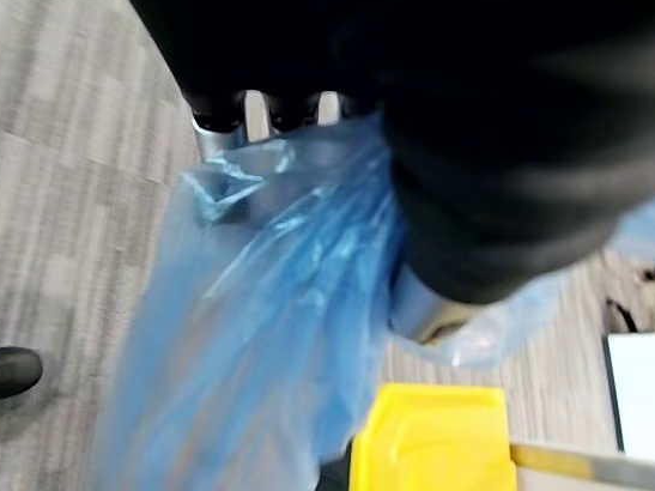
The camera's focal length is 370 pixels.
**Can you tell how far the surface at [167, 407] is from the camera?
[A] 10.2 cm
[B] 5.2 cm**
A

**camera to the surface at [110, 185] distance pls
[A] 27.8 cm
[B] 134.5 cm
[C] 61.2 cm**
C

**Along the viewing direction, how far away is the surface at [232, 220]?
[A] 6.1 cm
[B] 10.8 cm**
B

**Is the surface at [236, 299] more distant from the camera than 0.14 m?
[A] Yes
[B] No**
B

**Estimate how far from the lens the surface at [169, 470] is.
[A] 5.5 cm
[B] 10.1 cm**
B

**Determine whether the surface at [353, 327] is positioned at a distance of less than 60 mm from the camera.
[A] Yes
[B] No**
B

